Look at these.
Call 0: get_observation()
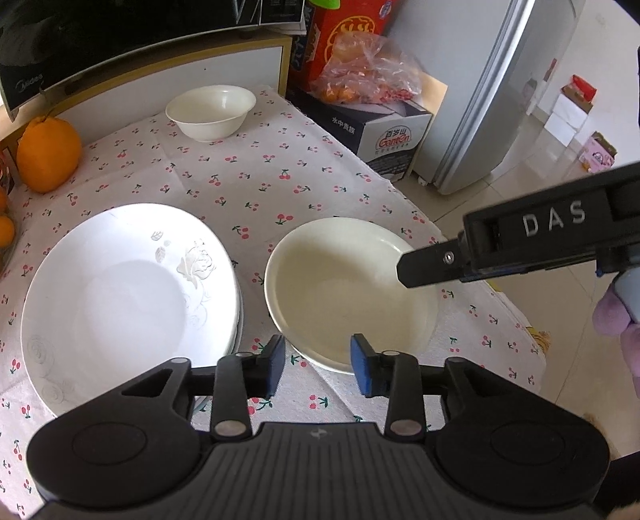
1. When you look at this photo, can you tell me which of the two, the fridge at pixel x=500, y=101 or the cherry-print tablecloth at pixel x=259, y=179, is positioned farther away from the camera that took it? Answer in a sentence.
The farther one is the fridge.
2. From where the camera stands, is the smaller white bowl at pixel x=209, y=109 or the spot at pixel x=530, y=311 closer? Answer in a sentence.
The closer one is the smaller white bowl at pixel x=209, y=109.
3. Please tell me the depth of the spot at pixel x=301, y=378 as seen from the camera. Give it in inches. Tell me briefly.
Maybe 7.7 inches.
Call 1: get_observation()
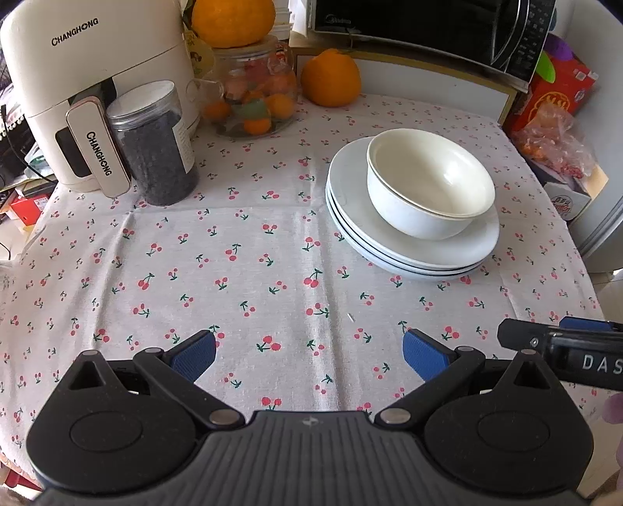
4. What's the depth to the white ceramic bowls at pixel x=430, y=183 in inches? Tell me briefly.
Maybe 10.0 inches.
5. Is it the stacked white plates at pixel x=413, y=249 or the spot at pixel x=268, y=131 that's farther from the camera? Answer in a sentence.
It would be the spot at pixel x=268, y=131.
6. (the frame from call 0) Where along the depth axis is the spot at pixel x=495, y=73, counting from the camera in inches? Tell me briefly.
Roughly 18.1 inches.
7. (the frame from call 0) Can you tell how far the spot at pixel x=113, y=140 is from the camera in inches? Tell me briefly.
Roughly 12.2 inches from the viewpoint.
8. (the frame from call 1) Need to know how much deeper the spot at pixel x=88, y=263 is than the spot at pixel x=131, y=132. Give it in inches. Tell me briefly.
Just about 1.4 inches.
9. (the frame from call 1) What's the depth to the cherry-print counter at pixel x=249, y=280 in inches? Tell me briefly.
About 9.3 inches from the camera.
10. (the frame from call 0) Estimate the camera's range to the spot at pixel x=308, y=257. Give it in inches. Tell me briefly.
Looks like 7.5 inches.
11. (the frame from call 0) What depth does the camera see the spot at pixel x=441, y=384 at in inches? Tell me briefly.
3.4 inches from the camera.
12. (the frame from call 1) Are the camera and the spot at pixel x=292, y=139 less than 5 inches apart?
no
